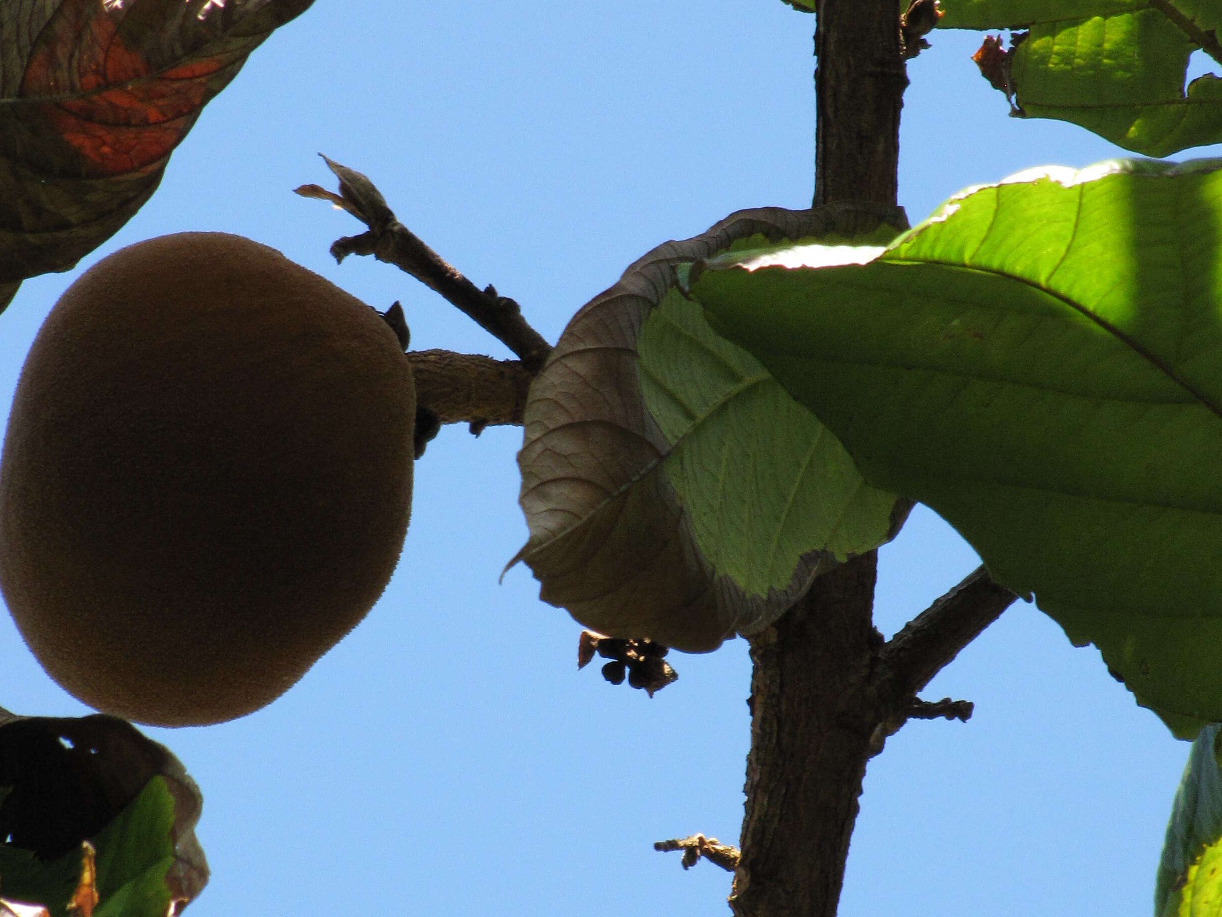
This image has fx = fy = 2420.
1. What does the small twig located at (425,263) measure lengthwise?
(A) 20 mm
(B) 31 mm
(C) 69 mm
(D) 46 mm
(C) 69 mm
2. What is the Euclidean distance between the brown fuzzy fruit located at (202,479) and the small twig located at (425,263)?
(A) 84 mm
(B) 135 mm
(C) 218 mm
(A) 84 mm
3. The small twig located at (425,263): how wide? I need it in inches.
0.3 in
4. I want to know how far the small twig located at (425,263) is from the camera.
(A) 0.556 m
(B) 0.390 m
(A) 0.556 m
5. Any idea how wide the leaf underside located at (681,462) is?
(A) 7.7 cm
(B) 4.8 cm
(A) 7.7 cm
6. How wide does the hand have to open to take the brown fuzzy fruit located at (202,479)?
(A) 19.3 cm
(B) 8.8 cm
(B) 8.8 cm
